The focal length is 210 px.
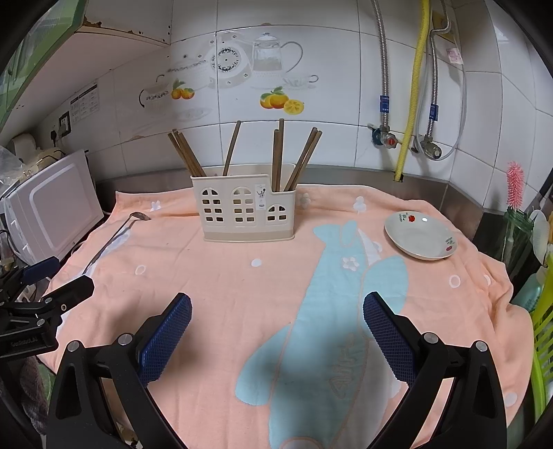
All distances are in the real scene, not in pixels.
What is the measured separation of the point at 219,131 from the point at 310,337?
0.471 metres

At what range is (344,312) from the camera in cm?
28.7

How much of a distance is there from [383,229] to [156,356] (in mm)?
502

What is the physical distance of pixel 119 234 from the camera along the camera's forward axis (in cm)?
43.6

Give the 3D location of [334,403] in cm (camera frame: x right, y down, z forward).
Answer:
(6.6, 19.0, 17.8)

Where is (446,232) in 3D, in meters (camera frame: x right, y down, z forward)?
(0.405, -0.005, 0.385)

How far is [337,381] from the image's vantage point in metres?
0.201

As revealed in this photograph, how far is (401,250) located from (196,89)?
590 mm

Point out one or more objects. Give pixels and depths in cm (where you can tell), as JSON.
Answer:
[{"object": "small white dish", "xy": [420, 236], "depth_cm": 41.9}, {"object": "cream utensil holder", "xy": [243, 210], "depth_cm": 39.3}, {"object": "white microwave", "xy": [52, 204]}, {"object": "peach towel", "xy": [214, 276], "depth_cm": 35.1}, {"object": "long metal spoon", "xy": [114, 238], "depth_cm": 42.2}, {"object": "yellow hose", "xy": [411, 103], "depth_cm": 34.5}]

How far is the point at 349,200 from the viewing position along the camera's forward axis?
0.503 m

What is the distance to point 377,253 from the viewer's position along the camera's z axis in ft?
1.295

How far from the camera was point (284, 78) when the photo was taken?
379 mm

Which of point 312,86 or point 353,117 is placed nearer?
point 312,86

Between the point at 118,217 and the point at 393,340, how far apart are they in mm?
703

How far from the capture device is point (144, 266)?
36.3 cm

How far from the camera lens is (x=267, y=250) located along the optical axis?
40.9 cm

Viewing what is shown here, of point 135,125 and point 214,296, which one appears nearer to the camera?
point 214,296

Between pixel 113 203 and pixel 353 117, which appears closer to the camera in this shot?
pixel 353 117
